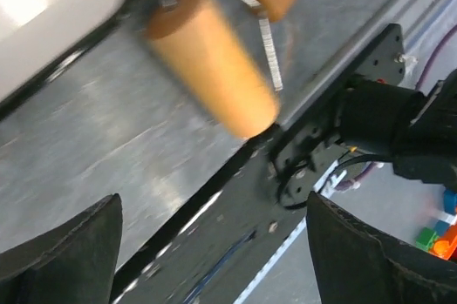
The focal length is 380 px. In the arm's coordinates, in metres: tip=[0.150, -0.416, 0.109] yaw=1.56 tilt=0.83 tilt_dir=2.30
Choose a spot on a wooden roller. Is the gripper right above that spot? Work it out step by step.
Wooden roller: at (194, 40)
Spot straight below the gripper: (107, 141)
Error right in the picture ~ 0.037 m
Error up in the picture ~ 0.057 m
Picture right, in the arm's axes = (cos(yaw), sin(yaw)) = (cos(1.56), sin(1.56)) = (0.011, 1.000)
Picture up, in the arm's axes = (-sin(yaw), cos(yaw)) = (-1.000, 0.011)
Move = error right * picture right + error up * picture up = 0.037 * (0.011, 1.000) + 0.057 * (-1.000, 0.011) = (-0.057, 0.038) m
Goal = tip + move = (0.150, -0.416) + (-0.057, 0.038) = (0.093, -0.378) m
Distance to move = sqrt((-0.057)**2 + 0.038**2) = 0.069 m
Lined up (within 0.02 m)? 0.069 >= 0.02, so no
